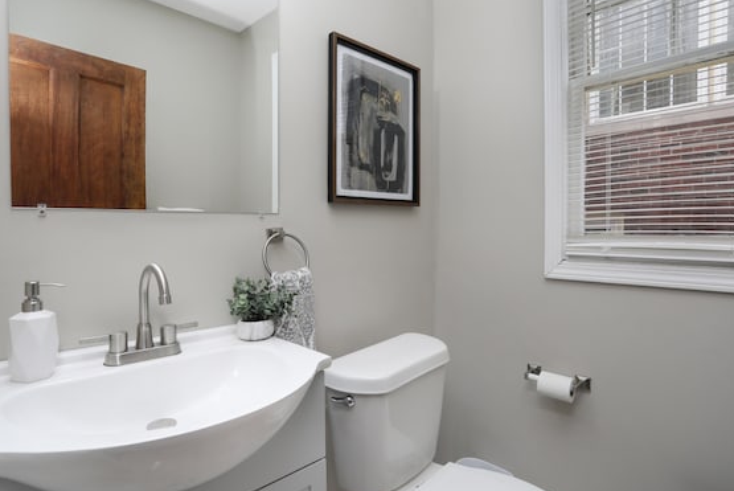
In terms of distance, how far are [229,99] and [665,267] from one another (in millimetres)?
1369

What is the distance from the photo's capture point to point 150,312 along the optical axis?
0.95m

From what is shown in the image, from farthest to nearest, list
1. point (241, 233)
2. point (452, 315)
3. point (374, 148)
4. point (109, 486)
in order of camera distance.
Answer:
point (452, 315)
point (374, 148)
point (241, 233)
point (109, 486)

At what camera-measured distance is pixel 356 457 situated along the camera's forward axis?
3.70 ft

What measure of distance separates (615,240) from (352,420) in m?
1.01

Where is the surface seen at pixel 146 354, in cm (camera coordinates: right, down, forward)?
(-48, 23, 87)

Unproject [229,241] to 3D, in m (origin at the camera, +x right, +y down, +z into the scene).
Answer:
(-0.37, -0.01, 1.09)

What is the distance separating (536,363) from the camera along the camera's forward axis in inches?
56.0

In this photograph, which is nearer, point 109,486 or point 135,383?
point 109,486

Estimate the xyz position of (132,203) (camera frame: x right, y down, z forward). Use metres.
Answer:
(-0.54, -0.10, 0.93)

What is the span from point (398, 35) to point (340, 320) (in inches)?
44.0

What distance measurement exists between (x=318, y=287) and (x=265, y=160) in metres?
0.43

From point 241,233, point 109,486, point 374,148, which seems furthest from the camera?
point 374,148

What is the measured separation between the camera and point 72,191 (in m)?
0.85

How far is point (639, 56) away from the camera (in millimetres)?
1203

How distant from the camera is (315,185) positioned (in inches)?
49.8

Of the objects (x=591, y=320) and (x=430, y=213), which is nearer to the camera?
(x=591, y=320)

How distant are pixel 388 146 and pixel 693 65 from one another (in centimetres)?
96

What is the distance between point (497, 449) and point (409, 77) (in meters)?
1.50

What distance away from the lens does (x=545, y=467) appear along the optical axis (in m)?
1.41

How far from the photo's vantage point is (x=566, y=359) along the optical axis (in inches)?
53.5

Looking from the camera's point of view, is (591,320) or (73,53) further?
(591,320)

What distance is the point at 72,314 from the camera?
857mm
